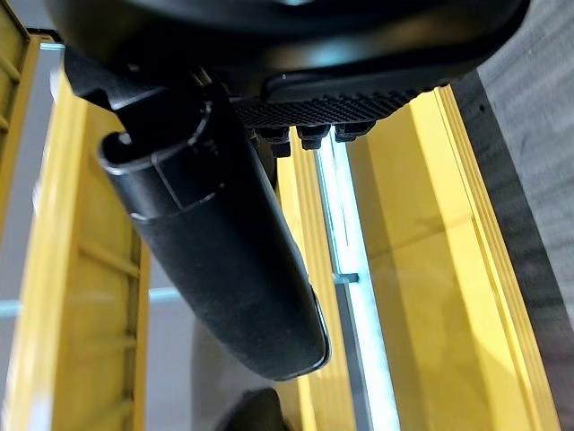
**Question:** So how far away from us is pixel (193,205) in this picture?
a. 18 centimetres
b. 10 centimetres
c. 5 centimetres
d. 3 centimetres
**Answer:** c

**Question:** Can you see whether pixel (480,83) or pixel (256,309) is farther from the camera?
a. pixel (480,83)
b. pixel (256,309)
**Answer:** a

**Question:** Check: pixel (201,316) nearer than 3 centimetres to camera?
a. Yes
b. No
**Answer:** b

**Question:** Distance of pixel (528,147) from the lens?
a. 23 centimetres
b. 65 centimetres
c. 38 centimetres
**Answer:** b

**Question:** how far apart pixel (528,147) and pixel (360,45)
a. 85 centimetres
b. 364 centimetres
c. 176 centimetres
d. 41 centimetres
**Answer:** a

